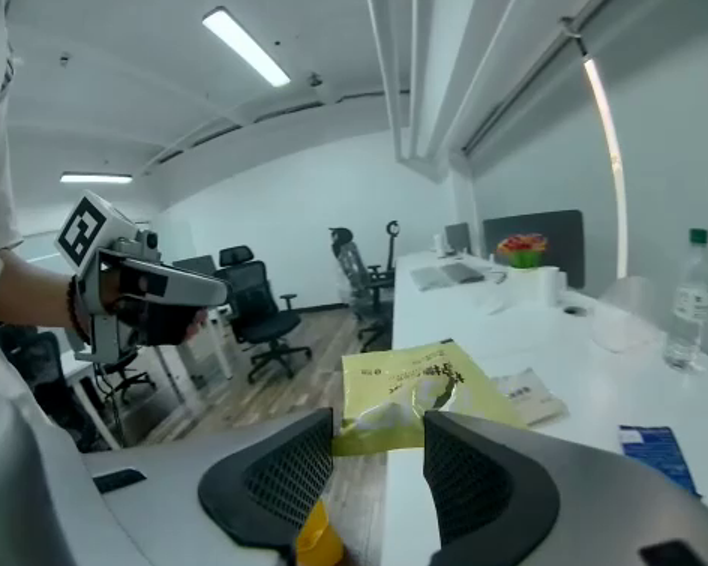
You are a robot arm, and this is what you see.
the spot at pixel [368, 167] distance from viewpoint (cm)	309
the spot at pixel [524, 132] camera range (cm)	100
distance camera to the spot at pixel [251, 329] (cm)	189
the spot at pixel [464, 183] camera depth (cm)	213
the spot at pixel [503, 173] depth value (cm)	140
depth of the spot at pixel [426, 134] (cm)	229
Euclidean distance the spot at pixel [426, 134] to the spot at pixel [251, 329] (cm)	272
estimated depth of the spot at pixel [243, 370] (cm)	215
